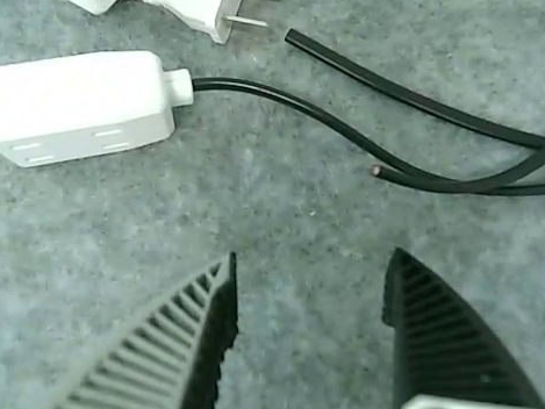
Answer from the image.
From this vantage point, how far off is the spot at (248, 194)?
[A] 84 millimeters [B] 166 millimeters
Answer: B
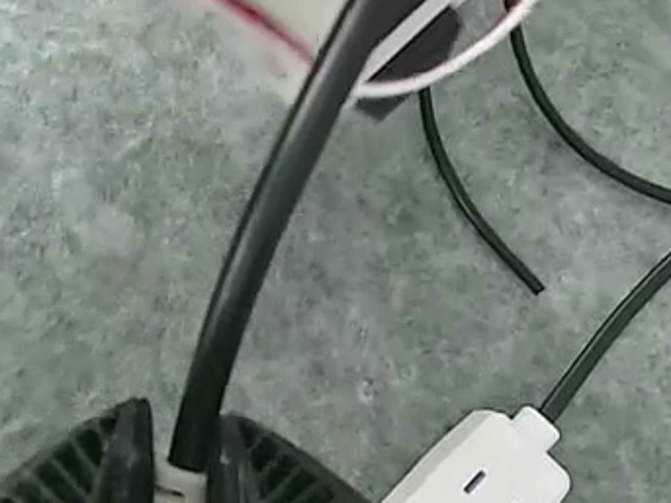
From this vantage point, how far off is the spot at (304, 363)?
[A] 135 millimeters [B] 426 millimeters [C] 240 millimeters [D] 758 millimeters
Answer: C
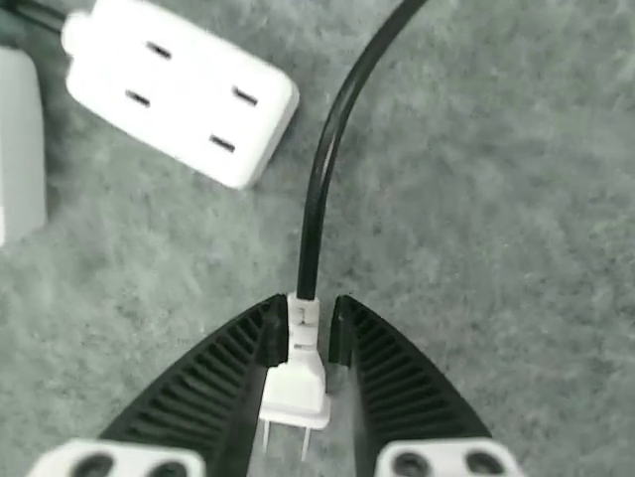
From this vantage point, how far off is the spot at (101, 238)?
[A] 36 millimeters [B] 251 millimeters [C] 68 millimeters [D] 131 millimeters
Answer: D
